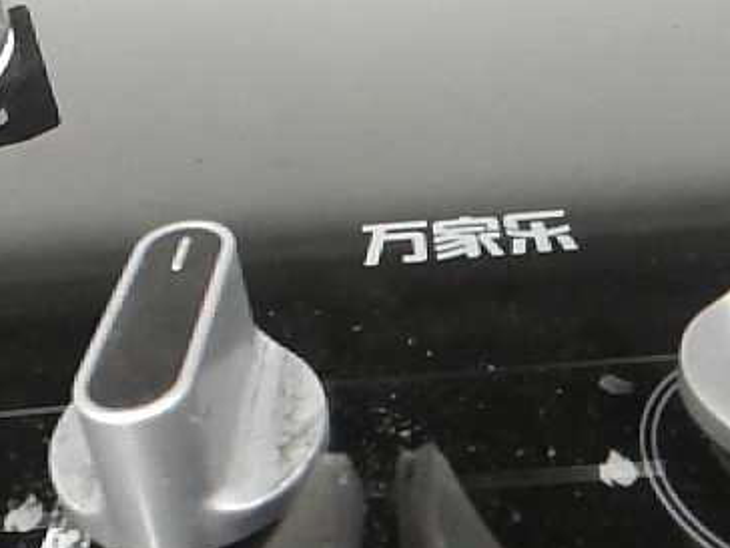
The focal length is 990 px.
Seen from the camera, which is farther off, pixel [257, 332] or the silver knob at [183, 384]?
Pixel [257, 332].
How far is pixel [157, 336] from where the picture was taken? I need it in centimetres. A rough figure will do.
Approx. 15 cm.
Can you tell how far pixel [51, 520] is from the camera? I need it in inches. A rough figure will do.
Approx. 7 in.
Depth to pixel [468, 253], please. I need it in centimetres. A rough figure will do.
Approx. 22 cm.
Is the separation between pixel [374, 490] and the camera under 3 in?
Nope.
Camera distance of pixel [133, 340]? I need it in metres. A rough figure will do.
Approx. 0.15 m.
